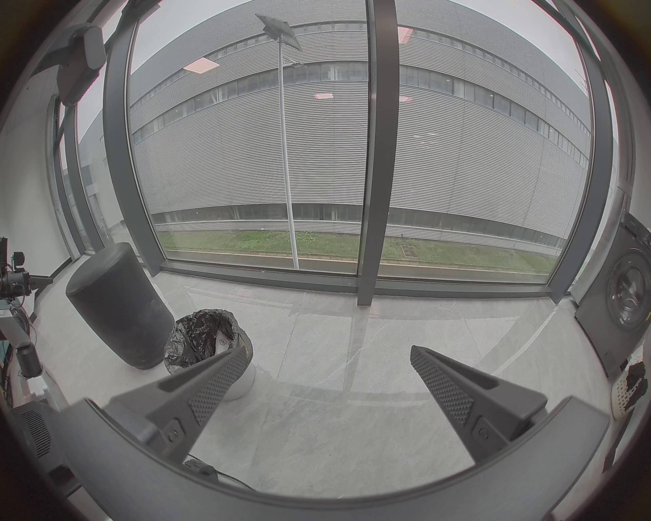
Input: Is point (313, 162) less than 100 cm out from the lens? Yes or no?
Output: yes
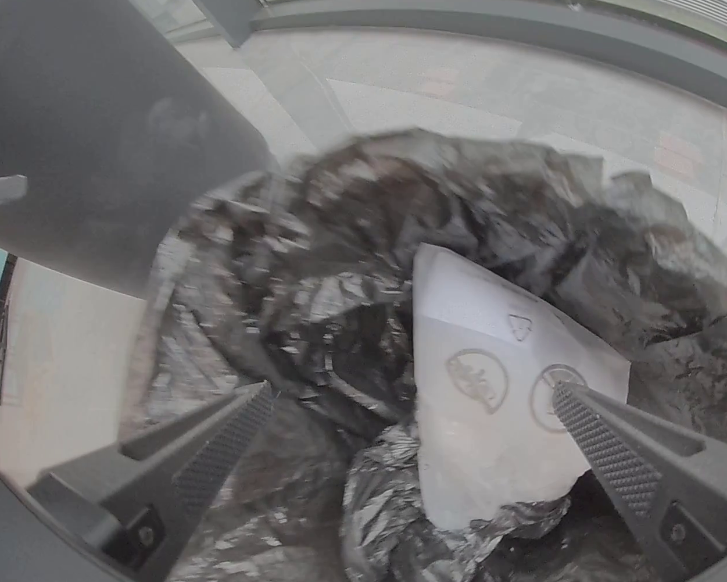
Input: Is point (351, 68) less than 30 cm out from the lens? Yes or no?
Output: no
